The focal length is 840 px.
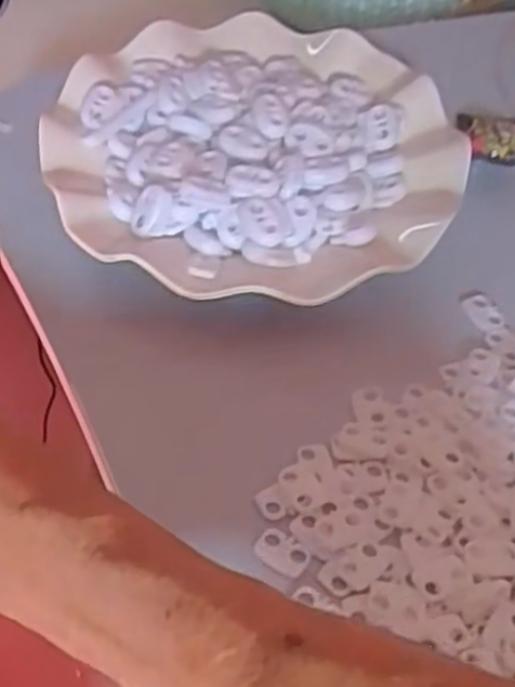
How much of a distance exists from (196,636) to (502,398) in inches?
7.02

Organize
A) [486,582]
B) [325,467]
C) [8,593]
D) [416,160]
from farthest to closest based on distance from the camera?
1. [416,160]
2. [325,467]
3. [486,582]
4. [8,593]

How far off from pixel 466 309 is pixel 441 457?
0.079m

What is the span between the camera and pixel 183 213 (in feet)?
1.141

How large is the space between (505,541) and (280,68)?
9.66 inches

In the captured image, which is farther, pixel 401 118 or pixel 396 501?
pixel 401 118

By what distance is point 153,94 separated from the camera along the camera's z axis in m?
0.396

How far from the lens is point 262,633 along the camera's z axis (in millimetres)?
180

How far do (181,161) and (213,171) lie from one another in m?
0.016

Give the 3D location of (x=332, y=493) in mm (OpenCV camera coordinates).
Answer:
(26, 52, 291)

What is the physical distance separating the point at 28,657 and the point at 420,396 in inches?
30.31

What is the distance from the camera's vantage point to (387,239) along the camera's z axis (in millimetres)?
360

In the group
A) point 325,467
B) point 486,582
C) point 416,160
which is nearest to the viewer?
point 486,582

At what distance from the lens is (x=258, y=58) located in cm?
42.5

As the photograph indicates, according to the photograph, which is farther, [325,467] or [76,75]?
[76,75]

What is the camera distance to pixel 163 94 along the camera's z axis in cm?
39.3

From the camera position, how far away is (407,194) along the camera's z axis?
0.380m

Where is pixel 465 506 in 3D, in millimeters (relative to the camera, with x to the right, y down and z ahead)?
(70, 56, 290)

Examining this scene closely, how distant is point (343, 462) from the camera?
11.91 inches

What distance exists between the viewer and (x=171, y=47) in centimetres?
41.7

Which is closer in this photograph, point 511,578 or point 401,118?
point 511,578

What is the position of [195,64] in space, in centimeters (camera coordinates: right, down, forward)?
(-3.1, -13.1, 41.4)
